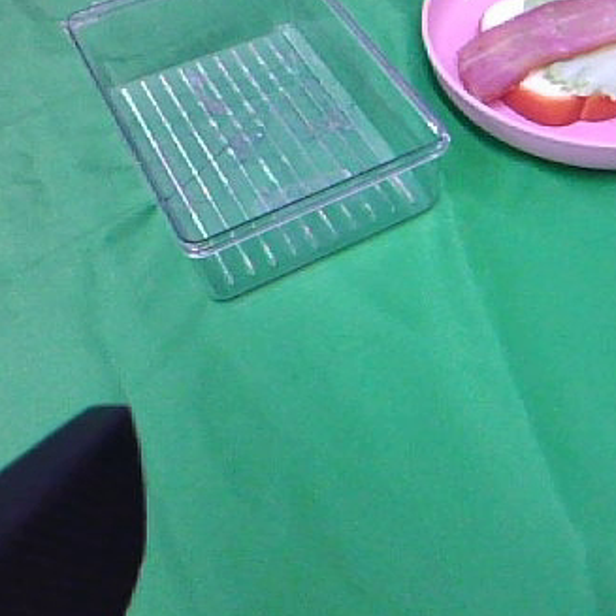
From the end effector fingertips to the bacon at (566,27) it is 16.5 inches.
